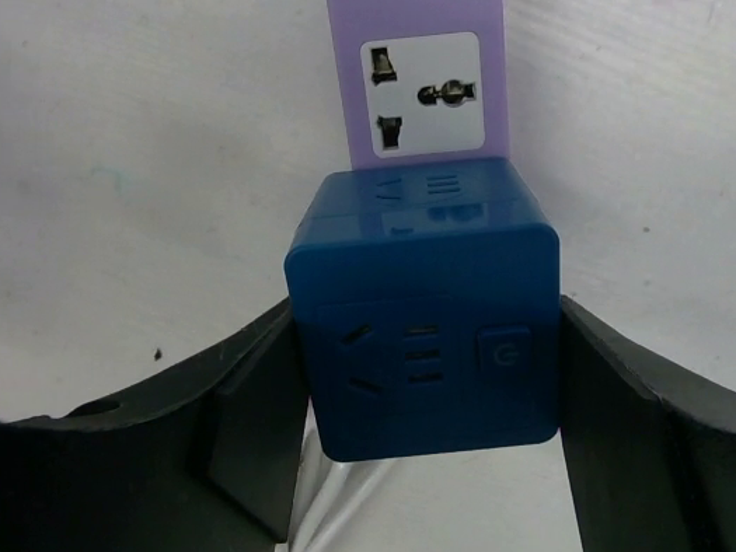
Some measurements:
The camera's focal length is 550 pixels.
The physical width of the white plug comes out to 3 centimetres.
The white plug appears at a camera distance of 16 centimetres.
